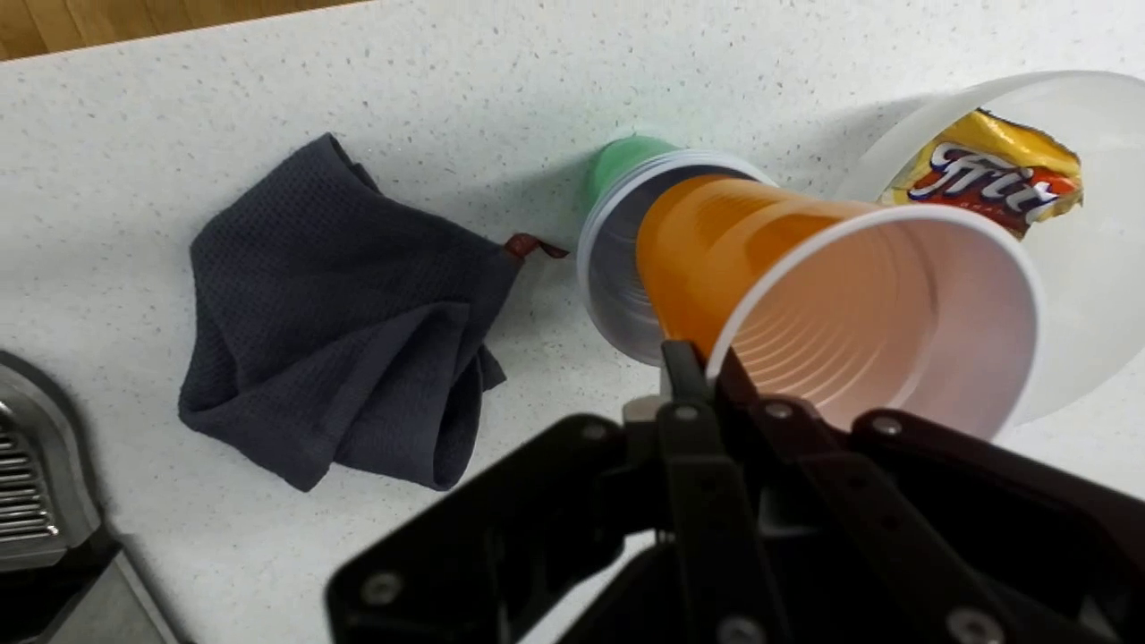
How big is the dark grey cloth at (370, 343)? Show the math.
True span ~ 17.9 cm
Edge pixels: (192, 243), (480, 405)
Span in pixels = sqrt((480 - 192)**2 + (405 - 243)**2) = 330 px
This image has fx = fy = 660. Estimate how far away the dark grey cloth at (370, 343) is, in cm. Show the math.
Depth = focal length * true span / span in pixels = 660 * 17.9 / 330 = 35.8 cm
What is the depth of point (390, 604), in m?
0.08
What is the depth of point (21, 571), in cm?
40.1
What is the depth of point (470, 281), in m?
0.38
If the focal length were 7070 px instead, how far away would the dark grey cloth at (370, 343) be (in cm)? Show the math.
Depth = focal length * true span / span in pixels = 7070 * 17.9 / 330 = 383.5 cm
